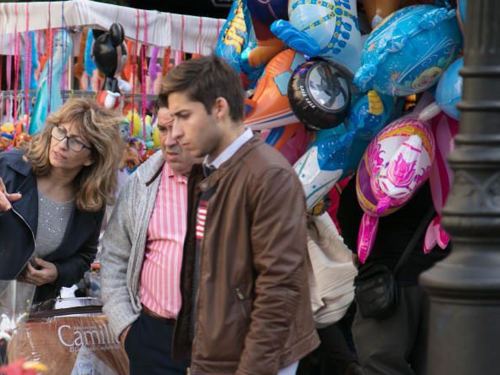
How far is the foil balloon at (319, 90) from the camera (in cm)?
870.0
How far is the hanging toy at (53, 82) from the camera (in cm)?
990.3
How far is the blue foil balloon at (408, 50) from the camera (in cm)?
840.5
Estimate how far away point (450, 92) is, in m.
8.401
